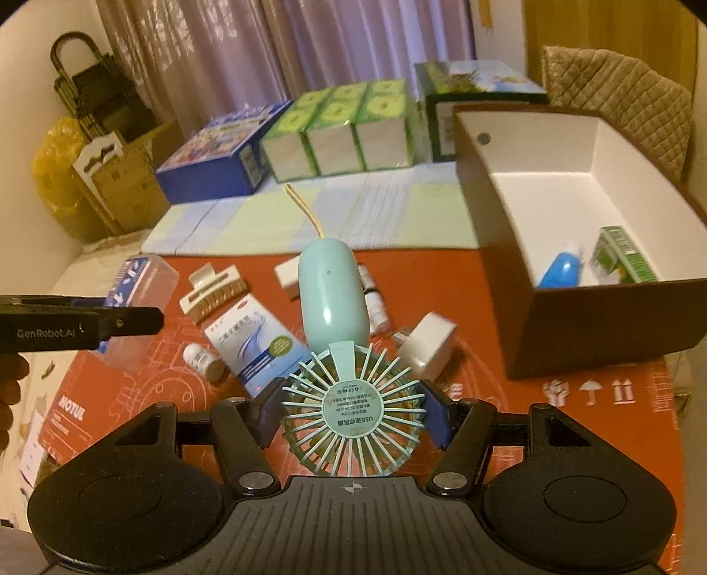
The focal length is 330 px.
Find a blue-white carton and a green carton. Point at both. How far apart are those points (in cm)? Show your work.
Blue-white carton: at (261, 345), depth ~ 29.1 cm
Green carton: at (623, 257), depth ~ 24.0 cm
Gap across the image ~ 35.7 cm
Depth gap = 29.1 - 24.0 = 5.1 cm
Straight-line distance = sqrt(gap across the image**2 + depth gap**2) = sqrt(35.7**2 + 5.1**2) = 36.1 cm
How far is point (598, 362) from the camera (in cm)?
22.8
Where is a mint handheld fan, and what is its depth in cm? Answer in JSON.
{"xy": [340, 327], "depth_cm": 13.8}
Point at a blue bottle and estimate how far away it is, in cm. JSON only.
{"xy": [559, 270], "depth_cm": 28.8}
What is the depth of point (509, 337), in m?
0.24
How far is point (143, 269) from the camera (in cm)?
18.4
